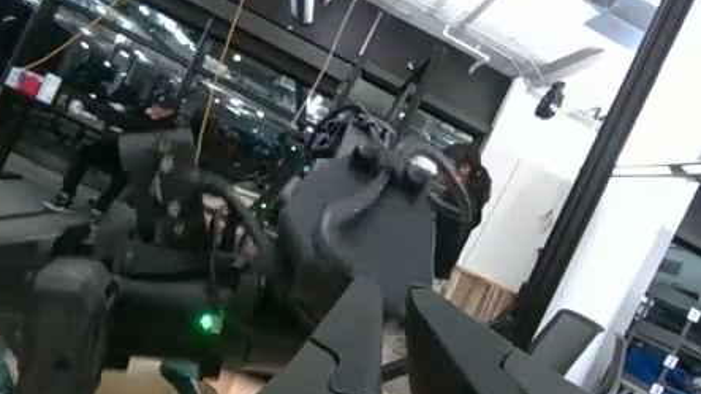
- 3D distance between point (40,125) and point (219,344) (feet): 14.6
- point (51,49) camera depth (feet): 13.3
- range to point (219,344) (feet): 0.8
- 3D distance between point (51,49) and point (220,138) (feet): 4.8
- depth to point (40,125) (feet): 13.0
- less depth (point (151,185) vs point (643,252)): point (151,185)
